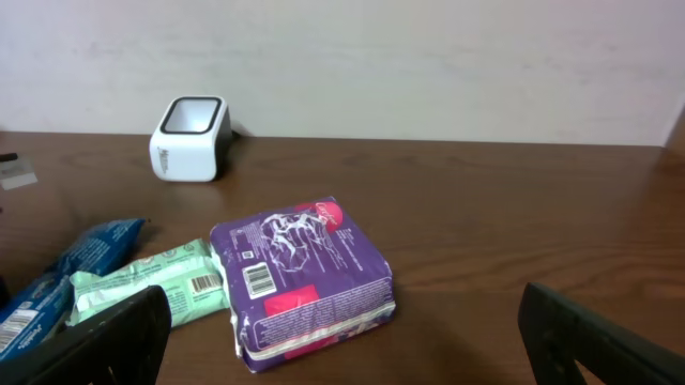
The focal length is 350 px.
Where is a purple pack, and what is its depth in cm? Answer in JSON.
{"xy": [307, 278], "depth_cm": 25.2}
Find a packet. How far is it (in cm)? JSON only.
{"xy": [179, 268], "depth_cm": 29.0}
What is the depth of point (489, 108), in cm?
58.6
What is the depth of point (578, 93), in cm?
57.0
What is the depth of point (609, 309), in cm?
30.3
